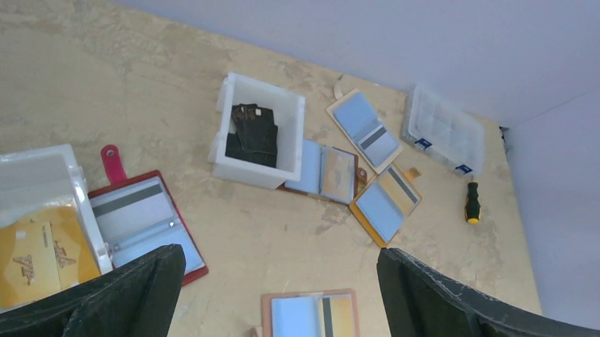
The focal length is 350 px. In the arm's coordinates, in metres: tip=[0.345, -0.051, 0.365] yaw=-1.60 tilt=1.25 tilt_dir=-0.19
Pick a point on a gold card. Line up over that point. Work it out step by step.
Gold card: pixel (18, 245)
Spot straight below the gripper: (168, 304)
Gap right in the picture ≈ -0.169 m
Gap up in the picture ≈ 0.055 m
Picture right, in the arm's axes = (cos(yaw), sin(yaw)) = (cos(-1.60), sin(-1.60)) = (-0.029, -1.000)
Picture up, in the arm's axes = (-sin(yaw), cos(yaw)) = (1.000, -0.029)
Move = gap right × picture right + gap up × picture up = -0.169 × (-0.029, -1.000) + 0.055 × (1.000, -0.029) = (0.060, 0.167) m
Goal = tip + move = (0.345, -0.051) + (0.060, 0.167) = (0.405, 0.116) m
Length of the move = √(0.060² + 0.167²) = 0.177 m
Lined up before moving (within 0.02 m)? 0.177 ≥ 0.02, so no
